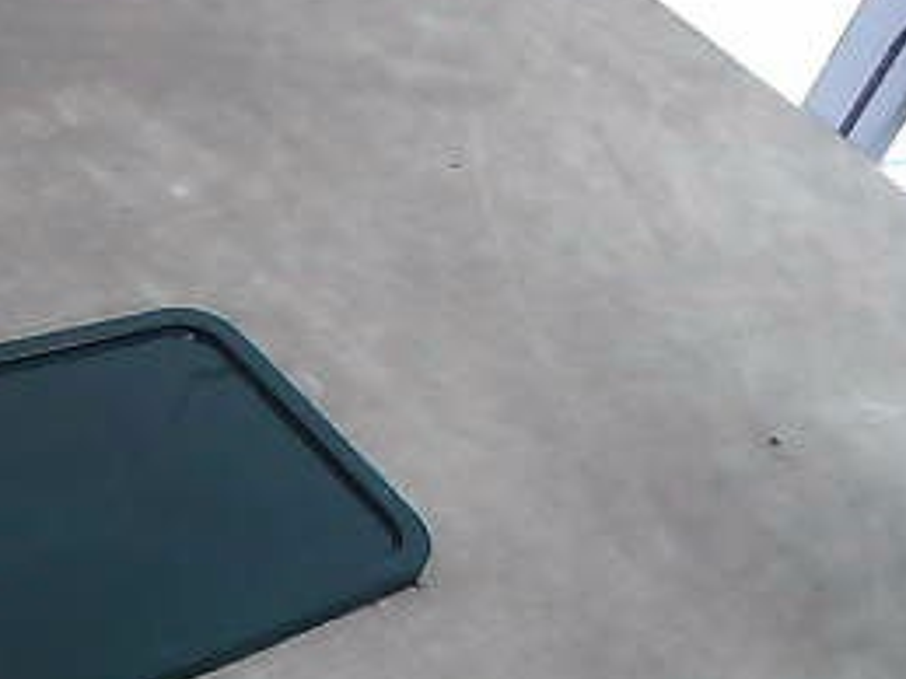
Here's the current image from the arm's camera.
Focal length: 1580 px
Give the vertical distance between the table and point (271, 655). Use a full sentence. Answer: Measured up from the table, point (271, 655) is at 0.0 cm.
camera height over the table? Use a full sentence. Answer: The lens's height over the table is 37.9 cm.
